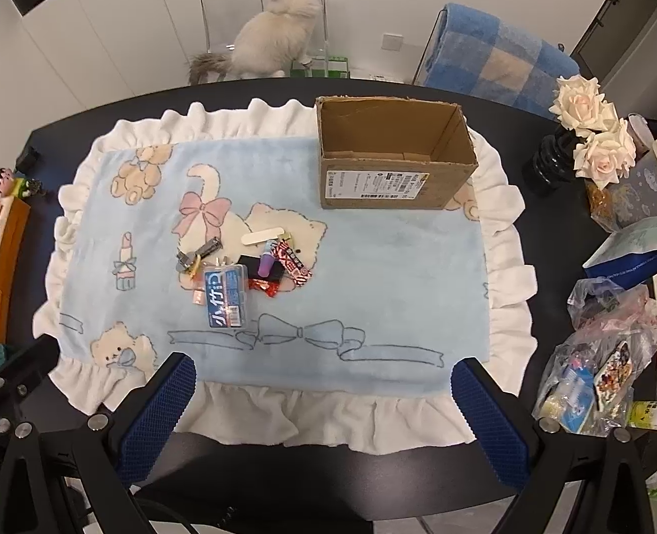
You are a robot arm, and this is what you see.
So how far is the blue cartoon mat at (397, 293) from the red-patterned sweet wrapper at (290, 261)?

about 15.4 centimetres

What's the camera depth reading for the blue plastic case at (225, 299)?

about 38.1 centimetres

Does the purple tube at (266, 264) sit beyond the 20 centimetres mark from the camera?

yes

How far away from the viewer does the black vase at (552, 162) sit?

about 41.0 centimetres

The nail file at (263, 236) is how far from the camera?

about 43.7 centimetres

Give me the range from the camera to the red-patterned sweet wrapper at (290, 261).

about 41.5 centimetres

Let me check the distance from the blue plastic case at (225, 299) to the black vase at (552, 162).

about 57.0 centimetres

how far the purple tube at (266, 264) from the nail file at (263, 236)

about 5.2 centimetres

